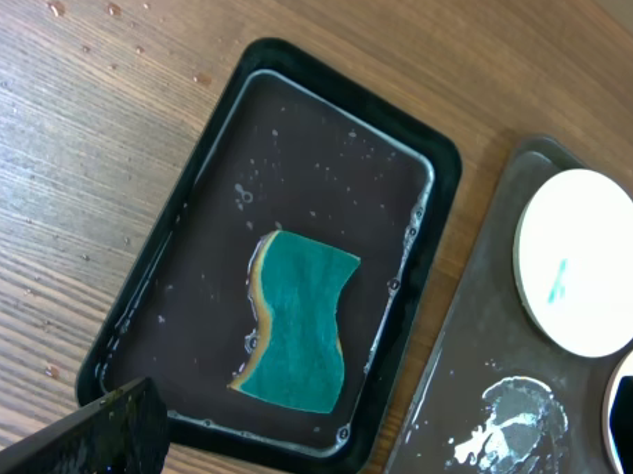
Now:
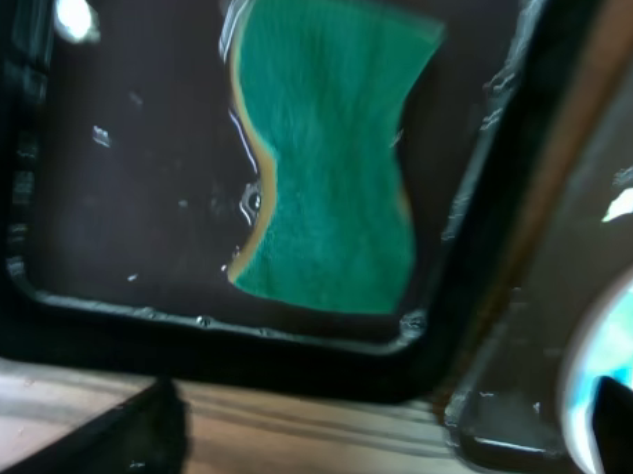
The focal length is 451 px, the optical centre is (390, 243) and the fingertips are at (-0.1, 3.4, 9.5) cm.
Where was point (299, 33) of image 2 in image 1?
[293, 254]
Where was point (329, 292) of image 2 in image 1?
[295, 396]
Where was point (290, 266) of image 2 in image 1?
[274, 376]
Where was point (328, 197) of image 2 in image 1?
[299, 337]
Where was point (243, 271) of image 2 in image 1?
[245, 380]
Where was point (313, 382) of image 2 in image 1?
[278, 464]
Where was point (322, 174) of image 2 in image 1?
[298, 324]
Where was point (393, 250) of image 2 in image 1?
[333, 372]
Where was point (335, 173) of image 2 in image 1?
[304, 324]
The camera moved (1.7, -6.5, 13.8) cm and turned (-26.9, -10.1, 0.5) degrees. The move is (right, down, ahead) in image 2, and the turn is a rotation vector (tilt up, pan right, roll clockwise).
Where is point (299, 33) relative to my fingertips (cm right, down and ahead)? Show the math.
Match in image 1: (293, 254)
Lens distortion: small
Without the rotation = (293, 254) rotated by (26.9, 10.1, -0.5) degrees = (369, 30)
Disparity in x = 369 - 299 = 70 px
Pixels from centre = 369 - 390 = -21 px
Depth = (focal length · move right - pixels from centre · move ahead) / disparity = (451 · 1.7 - (-21) · 13.8) / 70 = (766.7 - (-289.8)) / 70 = 1056.5 / 70 = 15.1 cm
Right of the camera = (x - centre x) · depth / focal length = (299 - 390) · 15.1 / 451 = -3.0 cm
Down from the camera = (y - centre y) · depth / focal length = (33 - 243) · 15.1 / 451 = -7.0 cm
From the fingertips = (right, down, depth) - fingertips = (-3.0, -7.0, 15.1) - (-0.1, 3.4, 9.5) = (-2.9, -10.4, 5.6) cm
Between the fingers? no
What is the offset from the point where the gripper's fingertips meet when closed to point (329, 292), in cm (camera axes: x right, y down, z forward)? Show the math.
Match in image 1: (295, 396)
Lens distortion: small
Without the rotation = (295, 396) rotated by (26.9, 10.1, -0.5) degrees = (380, 177)
Disparity in y = 177 - 292 = -115 px
Pixels from centre = 177 - 243 = -66 px
Depth = (focal length · move down - pixels from centre · move ahead) / disparity = (451 · (-6.5) - (-66) · 13.8) / (-115) = (-2931.5 - (-910.8)) / (-115) = -2020.7 / (-115) = 17.6 cm
Right of the camera = (x - centre x) · depth / focal length = (329 - 390) · 17.6 / 451 = -2.4 cm
Down from the camera = (y - centre y) · depth / focal length = (292 - 243) · 17.6 / 451 = 1.9 cm
From the fingertips = (right, down, depth) - fingertips = (-2.4, 1.9, 17.6) - (-0.1, 3.4, 9.5) = (-2.3, -1.5, 8.1) cm
Between the fingers? no
